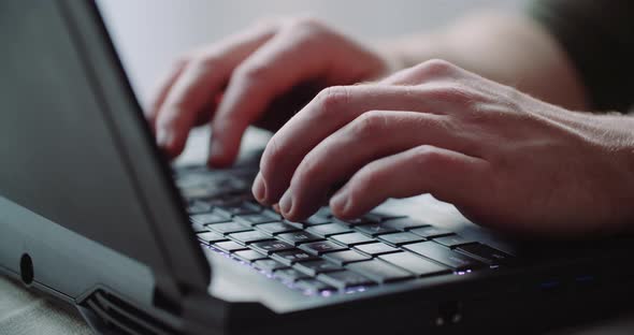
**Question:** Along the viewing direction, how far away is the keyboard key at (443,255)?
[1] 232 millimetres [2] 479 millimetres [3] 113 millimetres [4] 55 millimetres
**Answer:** [2]

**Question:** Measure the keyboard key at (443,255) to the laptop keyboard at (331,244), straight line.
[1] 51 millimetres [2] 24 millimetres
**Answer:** [1]

